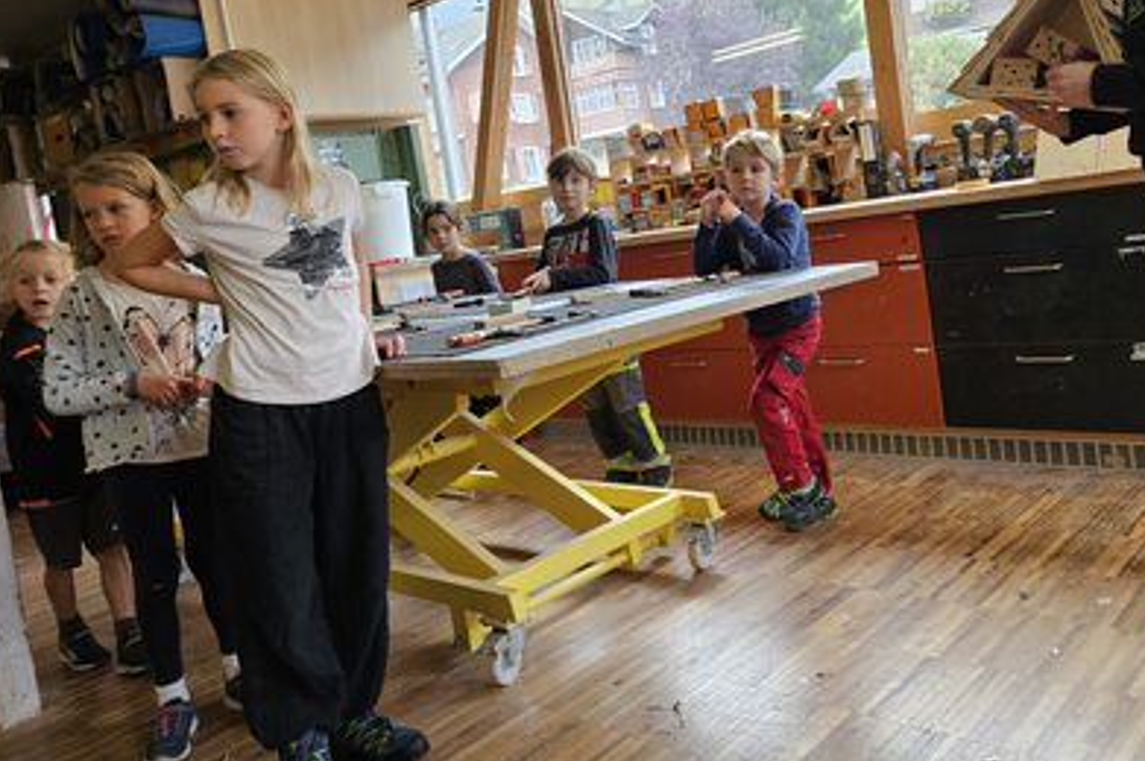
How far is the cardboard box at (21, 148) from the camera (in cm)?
603.1
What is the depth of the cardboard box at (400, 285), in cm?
440.8
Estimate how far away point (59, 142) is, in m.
5.617
